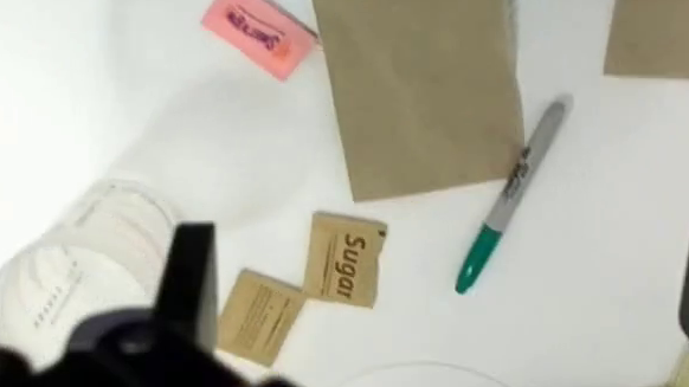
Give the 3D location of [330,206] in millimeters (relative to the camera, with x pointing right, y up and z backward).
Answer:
(-9, -8, -543)

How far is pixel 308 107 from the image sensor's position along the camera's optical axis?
1.696 feet

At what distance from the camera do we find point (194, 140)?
1.725 ft

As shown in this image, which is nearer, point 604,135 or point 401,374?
point 604,135

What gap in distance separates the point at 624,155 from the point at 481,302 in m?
0.128

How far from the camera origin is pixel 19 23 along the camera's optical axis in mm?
497

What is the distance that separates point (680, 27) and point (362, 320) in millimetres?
261

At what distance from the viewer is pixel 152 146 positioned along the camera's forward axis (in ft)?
1.732

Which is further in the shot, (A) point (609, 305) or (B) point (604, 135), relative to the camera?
(A) point (609, 305)

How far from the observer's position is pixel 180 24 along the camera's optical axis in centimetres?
49.7

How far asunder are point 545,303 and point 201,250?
457 mm

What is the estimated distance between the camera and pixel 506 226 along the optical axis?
542 mm

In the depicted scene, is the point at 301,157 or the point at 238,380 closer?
the point at 238,380

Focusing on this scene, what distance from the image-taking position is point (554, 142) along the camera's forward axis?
526 millimetres

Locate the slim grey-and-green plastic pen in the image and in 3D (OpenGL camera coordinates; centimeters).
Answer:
(514,193), at (10.1, 0.0, -53.0)

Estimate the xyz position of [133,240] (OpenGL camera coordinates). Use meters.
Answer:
(-0.115, -0.026, -0.466)

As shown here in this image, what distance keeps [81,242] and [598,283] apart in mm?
321

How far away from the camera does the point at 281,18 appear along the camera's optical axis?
0.492 metres
